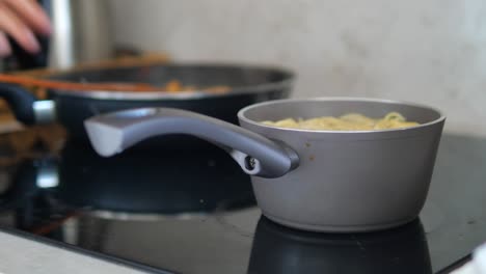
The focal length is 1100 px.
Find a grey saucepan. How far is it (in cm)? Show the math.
Location: (306, 157)
Endpoints: (85, 126), (431, 175)
Apparent size = √((431 − 85)² + (175 − 126)²) = 349 px
Physical size ≈ 27.1 cm
Depth = focal length × physical size ÷ apparent size = 1100 × 27.1 ÷ 349 = 85.4 cm
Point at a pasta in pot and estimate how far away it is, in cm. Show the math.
Location: (345, 122)
Endpoints: (262, 122), (417, 122)
Apparent size = 417 − 262 = 155 px
Physical size ≈ 13.3 cm
Depth = focal length × physical size ÷ apparent size = 1100 × 13.3 ÷ 155 = 94.4 cm
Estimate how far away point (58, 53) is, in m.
1.513
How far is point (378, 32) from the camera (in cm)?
133.8
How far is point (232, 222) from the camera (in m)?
0.910
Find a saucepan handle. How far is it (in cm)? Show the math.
Location: (192, 125)
Endpoints: (86, 120), (298, 158)
Apparent size = √((298 − 86)² + (158 − 120)²) = 215 px
Physical size ≈ 15.8 cm
Depth = focal length × physical size ÷ apparent size = 1100 × 15.8 ÷ 215 = 80.8 cm
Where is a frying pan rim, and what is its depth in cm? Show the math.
Location: (186, 93)
Endpoints: (53, 93), (294, 77)
Apparent size = √((294 − 53)² + (93 − 77)²) = 242 px
Physical size ≈ 24.8 cm
Depth = focal length × physical size ÷ apparent size = 1100 × 24.8 ÷ 242 = 112.7 cm
